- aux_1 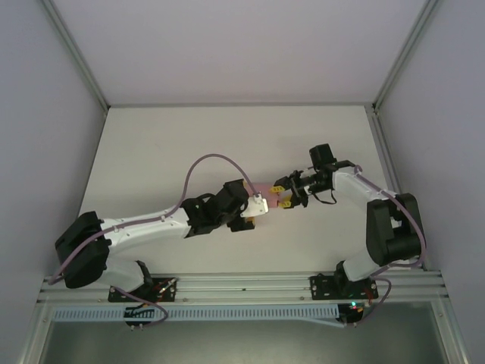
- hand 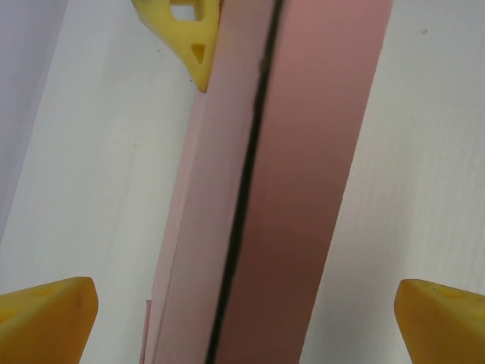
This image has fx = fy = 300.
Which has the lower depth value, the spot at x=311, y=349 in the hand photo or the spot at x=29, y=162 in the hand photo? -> The spot at x=311, y=349 in the hand photo.
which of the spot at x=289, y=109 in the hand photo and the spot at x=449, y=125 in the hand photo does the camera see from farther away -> The spot at x=449, y=125 in the hand photo.
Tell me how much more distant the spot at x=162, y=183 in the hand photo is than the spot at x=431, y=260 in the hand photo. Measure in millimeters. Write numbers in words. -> One hundred thirty-one millimetres.
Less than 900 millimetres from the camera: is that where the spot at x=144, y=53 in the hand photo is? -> Yep.
